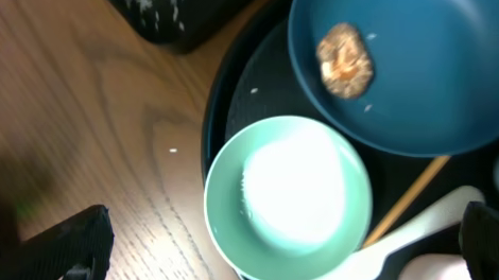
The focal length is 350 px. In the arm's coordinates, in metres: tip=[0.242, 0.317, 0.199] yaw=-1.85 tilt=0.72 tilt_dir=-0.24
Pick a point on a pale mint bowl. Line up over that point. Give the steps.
Pale mint bowl: at (289, 196)
Spot straight below the gripper: (296, 219)
Offset right in the image ≈ -0.005 m
Offset up in the image ≈ 0.018 m
Image right, in the arm's axes = (cos(yaw), sin(yaw)) = (cos(-1.85), sin(-1.85)) = (-0.276, -0.961)
Image up, in the arm's axes = (-sin(yaw), cos(yaw)) = (0.961, -0.276)
Move = offset right * image right + offset up * image up = -0.005 * (-0.276, -0.961) + 0.018 * (0.961, -0.276) = (0.019, 0.000) m
Goal = tip + move = (0.242, 0.317) + (0.019, 0.000) = (0.261, 0.317) m
Distance to move = sqrt(0.019^2 + 0.000^2) = 0.019 m
Lined up before moving (within 0.02 m)? 0.019 < 0.02, so yes
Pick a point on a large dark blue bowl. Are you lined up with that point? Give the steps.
Large dark blue bowl: at (415, 35)
Spot straight below the gripper: (296, 219)
Offset right in the image ≈ 0.114 m
Offset up in the image ≈ 0.166 m
Image right, in the arm's axes = (cos(yaw), sin(yaw)) = (cos(-1.85), sin(-1.85)) = (-0.276, -0.961)
Image up, in the arm's axes = (-sin(yaw), cos(yaw)) = (0.961, -0.276)
Move = offset right * image right + offset up * image up = 0.114 * (-0.276, -0.961) + 0.166 * (0.961, -0.276) = (0.128, -0.155) m
Goal = tip + move = (0.242, 0.317) + (0.128, -0.155) = (0.370, 0.162) m
Distance to move = sqrt(0.128^2 + (-0.155)^2) = 0.201 m
Lined up (within 0.02 m)? 0.201 >= 0.02, so no
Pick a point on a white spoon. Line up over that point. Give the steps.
White spoon: at (415, 230)
Spot straight below the gripper: (296, 219)
Offset right in the image ≈ 0.098 m
Offset up in the image ≈ -0.008 m
Image right, in the arm's axes = (cos(yaw), sin(yaw)) = (cos(-1.85), sin(-1.85)) = (-0.276, -0.961)
Image up, in the arm's axes = (-sin(yaw), cos(yaw)) = (0.961, -0.276)
Move = offset right * image right + offset up * image up = 0.098 * (-0.276, -0.961) + (-0.008) * (0.961, -0.276) = (-0.035, -0.092) m
Goal = tip + move = (0.242, 0.317) + (-0.035, -0.092) = (0.207, 0.225) m
Distance to move = sqrt((-0.035)^2 + (-0.092)^2) = 0.098 m
Lined up before moving (within 0.02 m)? 0.098 >= 0.02, so no
